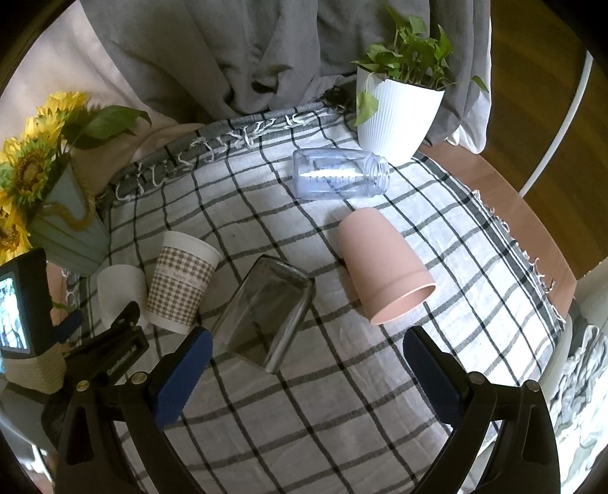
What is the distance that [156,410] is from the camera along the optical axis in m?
0.05

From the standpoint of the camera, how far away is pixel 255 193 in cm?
32.5

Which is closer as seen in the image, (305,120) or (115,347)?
(115,347)

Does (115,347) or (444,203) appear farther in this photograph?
(444,203)

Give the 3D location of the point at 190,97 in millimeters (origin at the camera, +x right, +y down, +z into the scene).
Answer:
(-217, -304, 317)

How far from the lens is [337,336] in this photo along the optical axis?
23.1 centimetres

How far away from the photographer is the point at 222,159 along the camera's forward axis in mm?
364

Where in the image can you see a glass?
(266, 312)

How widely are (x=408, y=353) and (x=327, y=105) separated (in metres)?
0.47

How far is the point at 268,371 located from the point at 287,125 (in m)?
0.41

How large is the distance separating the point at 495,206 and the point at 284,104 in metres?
0.45

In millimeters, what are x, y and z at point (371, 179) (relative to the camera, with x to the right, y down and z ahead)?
(84, -107, 286)

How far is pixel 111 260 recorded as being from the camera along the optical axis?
0.27 metres

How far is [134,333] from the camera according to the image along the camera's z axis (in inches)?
5.39

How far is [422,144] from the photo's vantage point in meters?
0.41

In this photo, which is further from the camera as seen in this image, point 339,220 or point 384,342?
point 339,220

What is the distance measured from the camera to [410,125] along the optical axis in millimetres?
288

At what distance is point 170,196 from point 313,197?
0.24 m
